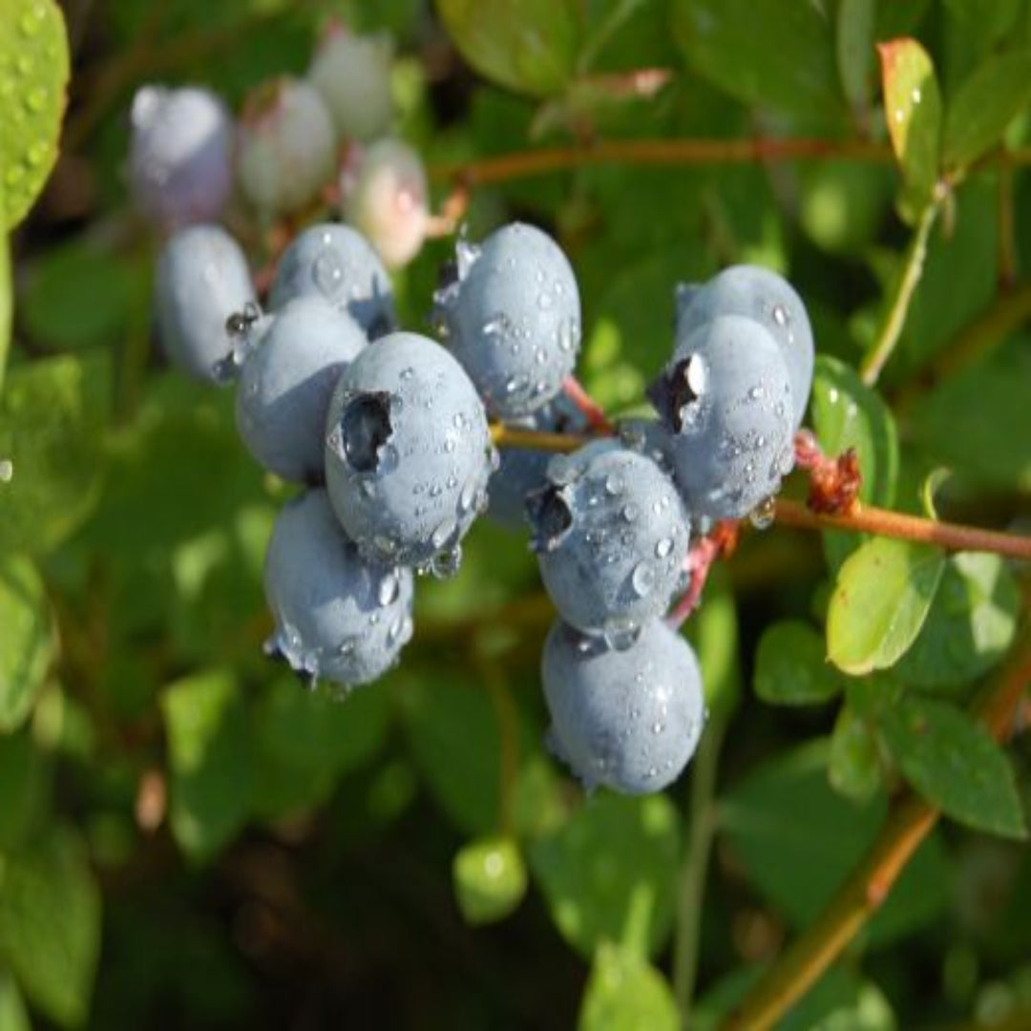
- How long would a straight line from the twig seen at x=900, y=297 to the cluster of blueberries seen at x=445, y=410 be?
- 4 cm
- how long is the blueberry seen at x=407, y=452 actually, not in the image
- 1 cm
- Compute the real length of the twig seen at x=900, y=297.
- 1 cm
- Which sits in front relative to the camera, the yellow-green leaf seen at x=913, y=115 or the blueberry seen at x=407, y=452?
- the blueberry
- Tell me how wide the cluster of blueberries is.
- 4 cm
